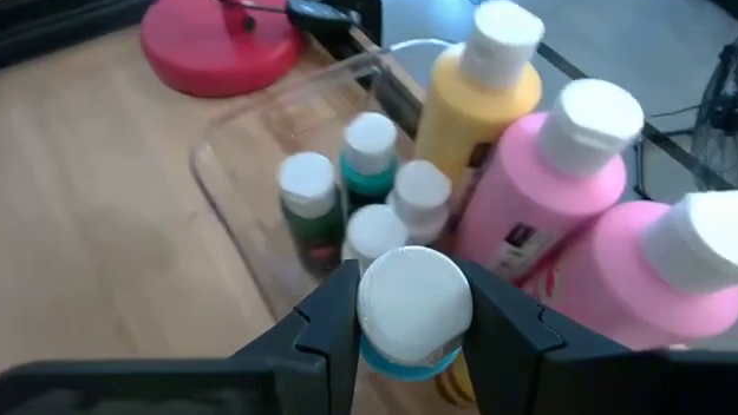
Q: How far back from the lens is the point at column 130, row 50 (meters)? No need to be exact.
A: 0.37 m
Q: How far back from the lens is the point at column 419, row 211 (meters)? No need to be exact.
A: 0.18 m
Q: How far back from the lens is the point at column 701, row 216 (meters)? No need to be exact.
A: 0.10 m
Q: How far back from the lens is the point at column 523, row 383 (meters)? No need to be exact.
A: 0.06 m
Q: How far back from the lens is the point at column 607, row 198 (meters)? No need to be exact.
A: 0.14 m
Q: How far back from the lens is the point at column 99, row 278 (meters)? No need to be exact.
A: 0.26 m
